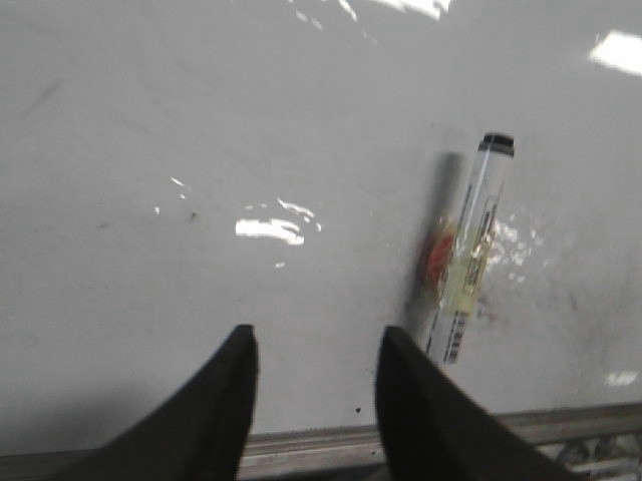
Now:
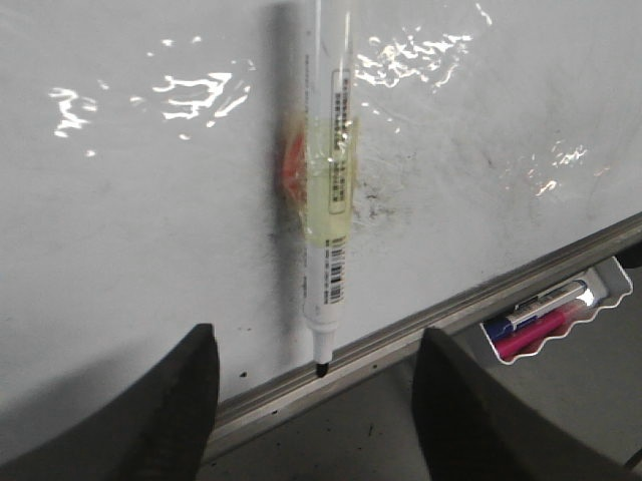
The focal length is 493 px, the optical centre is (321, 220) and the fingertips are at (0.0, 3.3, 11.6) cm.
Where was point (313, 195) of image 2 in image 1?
[453, 276]
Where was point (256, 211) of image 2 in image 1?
[401, 281]
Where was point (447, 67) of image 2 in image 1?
[552, 223]
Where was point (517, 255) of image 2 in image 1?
[587, 393]
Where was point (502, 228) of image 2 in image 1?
[577, 365]
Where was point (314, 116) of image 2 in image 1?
[466, 223]
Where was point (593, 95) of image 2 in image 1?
out of view
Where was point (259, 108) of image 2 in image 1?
[422, 213]
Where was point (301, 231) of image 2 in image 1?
[433, 304]
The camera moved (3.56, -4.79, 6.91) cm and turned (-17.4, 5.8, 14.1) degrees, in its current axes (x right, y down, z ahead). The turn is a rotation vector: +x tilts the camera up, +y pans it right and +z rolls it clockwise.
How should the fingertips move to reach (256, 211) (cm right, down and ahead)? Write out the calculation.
In image 1: (401, 281)
Lens distortion: small
With the camera's turn undone = (401, 281) rotated by (17.4, -5.8, -14.1) degrees = (345, 116)
Shift in y = 116 - 211 = -95 px
Pixels from centre = 116 - 220 = -104 px
Depth = (focal length · move down - pixels from centre · move ahead) / shift = (493 · (-4.79) - (-104) · 6.91) / (-95) = (-2361.47 - (-718.64)) / (-95) = -1642.83 / (-95) = 17.3 cm
Right of the camera = (x - centre x) · depth / focal length = (256 - 321) · 17.3 / 493 = -2.3 cm
Down from the camera = (y - centre y) · depth / focal length = (211 - 220) · 17.3 / 493 = -0.3 cm
Offset = (right, down, depth) - fingertips = (-2.3, -0.3, 17.3) - (0.0, 3.3, 11.6) = (-2.3, -3.6, 5.7) cm
Is that point where the fingertips would close? no
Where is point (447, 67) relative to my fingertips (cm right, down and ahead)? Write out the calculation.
In image 1: (552, 223)
Lens distortion: small
With the camera's turn undone = (552, 223) rotated by (17.4, -5.8, -14.1) degrees = (481, 20)
Shift in y = 20 - 67 = -47 px
Pixels from centre = 20 - 220 = -200 px
Depth = (focal length · move down - pixels from centre · move ahead) / shift = (493 · (-4.79) - (-200) · 6.91) / (-47) = (-2361.47 - (-1382)) / (-47) = -979.47 / (-47) = 20.8 cm
Right of the camera = (x - centre x) · depth / focal length = (447 - 321) · 20.8 / 493 = 5.3 cm
Down from the camera = (y - centre y) · depth / focal length = (67 - 220) · 20.8 / 493 = -6.5 cm
Offset = (right, down, depth) - fingertips = (5.3, -6.5, 20.8) - (0.0, 3.3, 11.6) = (5.3, -9.8, 9.2) cm
Is that point where the fingertips would close? no
